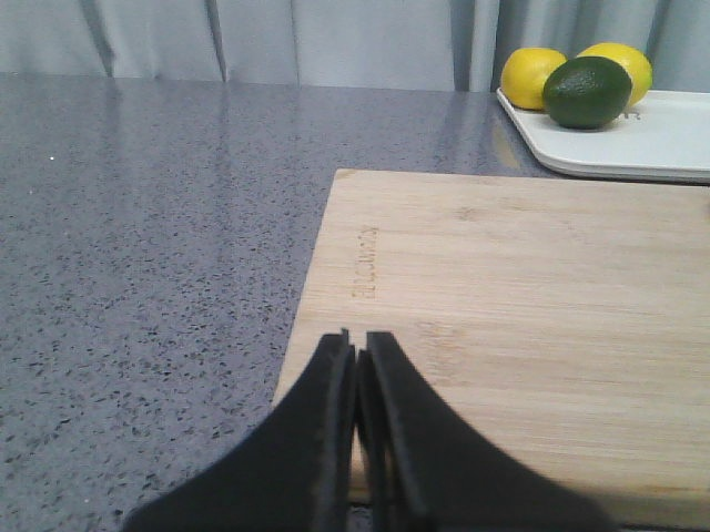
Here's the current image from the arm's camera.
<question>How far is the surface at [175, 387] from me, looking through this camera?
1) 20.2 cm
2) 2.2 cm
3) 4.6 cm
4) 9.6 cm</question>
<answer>1</answer>
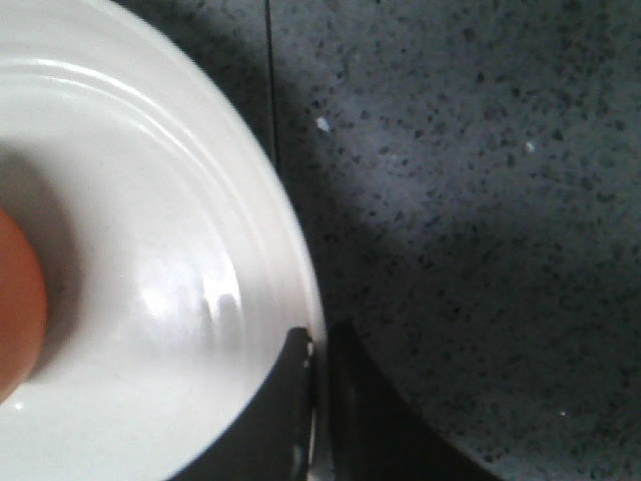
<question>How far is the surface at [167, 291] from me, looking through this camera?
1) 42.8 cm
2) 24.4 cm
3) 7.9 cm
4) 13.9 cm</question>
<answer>4</answer>
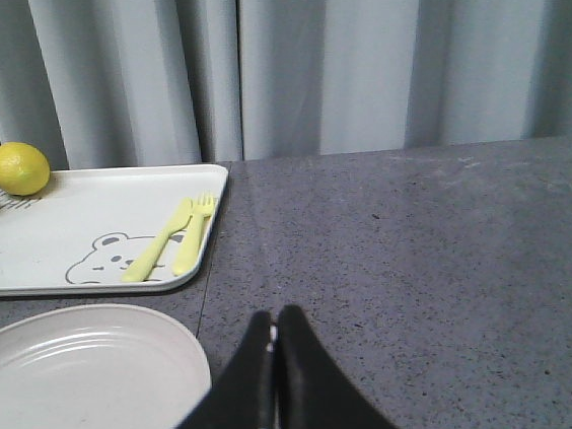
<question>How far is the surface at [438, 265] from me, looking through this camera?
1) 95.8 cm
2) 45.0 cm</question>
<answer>2</answer>
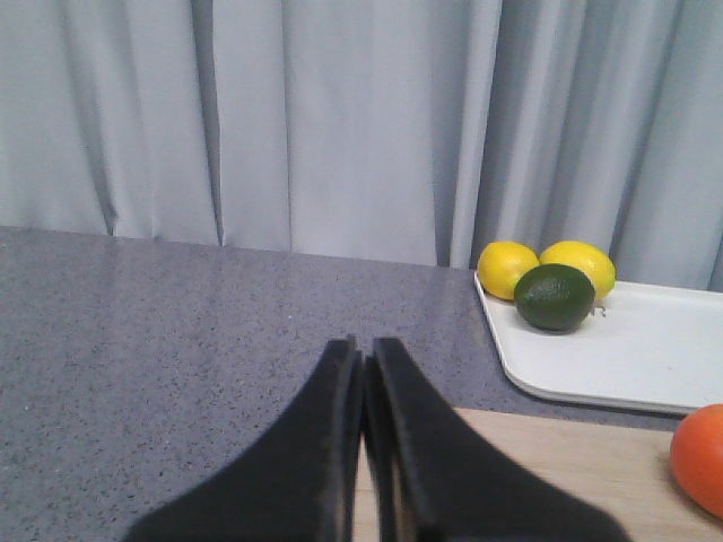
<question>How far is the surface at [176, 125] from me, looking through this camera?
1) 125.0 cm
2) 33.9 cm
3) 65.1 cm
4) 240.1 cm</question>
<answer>3</answer>
